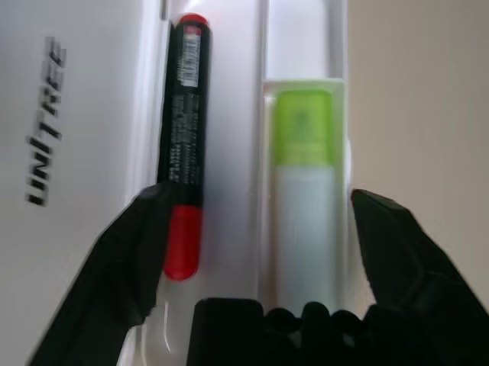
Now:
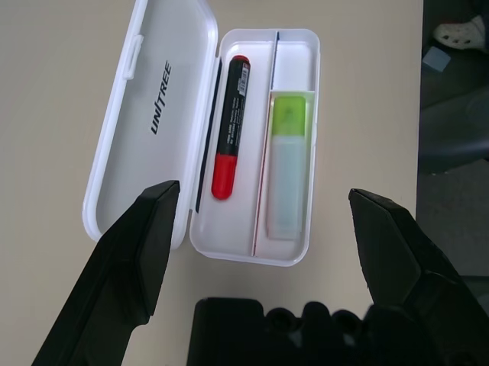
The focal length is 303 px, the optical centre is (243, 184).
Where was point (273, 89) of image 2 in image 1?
[268, 77]
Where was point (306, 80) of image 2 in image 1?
[322, 57]
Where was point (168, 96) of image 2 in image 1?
[68, 113]
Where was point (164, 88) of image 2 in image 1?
[53, 98]
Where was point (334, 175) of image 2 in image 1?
hidden
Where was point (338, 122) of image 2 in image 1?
[381, 130]
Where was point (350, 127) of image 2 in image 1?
[403, 139]
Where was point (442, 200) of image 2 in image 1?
hidden
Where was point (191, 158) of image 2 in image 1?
hidden
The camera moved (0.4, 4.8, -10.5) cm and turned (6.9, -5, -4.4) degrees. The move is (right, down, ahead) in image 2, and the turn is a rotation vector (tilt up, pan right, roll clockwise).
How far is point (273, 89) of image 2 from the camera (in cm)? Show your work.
In image 1: (268, 77)
Lens distortion: small
Corrected for the turn = (268, 77) rotated by (-6.9, 5, 4.4) degrees = (300, 119)
Disparity in y = 119 − 89 = 30 px
Pixels from centre = 119 − 184 = -65 px
Depth = (focal length × move down − pixels from centre × move ahead) ÷ disparity = (303 × 4.8 − (-65) × (-10.5)) ÷ 30 = (1454.4 − 682.5) ÷ 30 = 771.9 ÷ 30 = 25.7 cm
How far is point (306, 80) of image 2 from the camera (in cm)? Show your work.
In image 1: (322, 57)
Lens distortion: small
Corrected for the turn = (322, 57) rotated by (-6.9, 5, 4.4) degrees = (355, 102)
Disparity in x = 355 − 306 = 49 px
Pixels from centre = 355 − 243 = 112 px
Depth = (focal length × move right − pixels from centre × move ahead) ÷ disparity = (303 × 0.4 − 112 × (-10.5)) ÷ 49 = (121.2 − (-1176)) ÷ 49 = 1297.2 ÷ 49 = 26.5 cm
